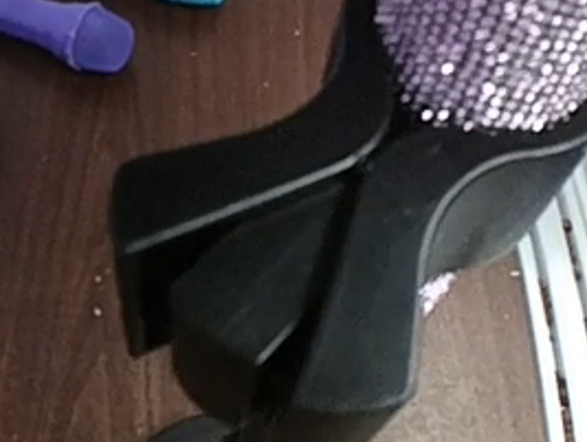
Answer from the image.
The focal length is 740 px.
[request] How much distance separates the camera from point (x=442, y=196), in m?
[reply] 0.108 m
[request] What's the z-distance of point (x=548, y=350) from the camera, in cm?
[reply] 45.9 cm
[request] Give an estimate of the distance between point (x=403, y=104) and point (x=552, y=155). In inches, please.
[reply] 1.0 in
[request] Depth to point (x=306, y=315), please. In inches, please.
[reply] 3.8 in
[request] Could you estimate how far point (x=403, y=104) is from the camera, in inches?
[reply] 4.6 in
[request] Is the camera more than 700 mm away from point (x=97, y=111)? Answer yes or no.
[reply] no
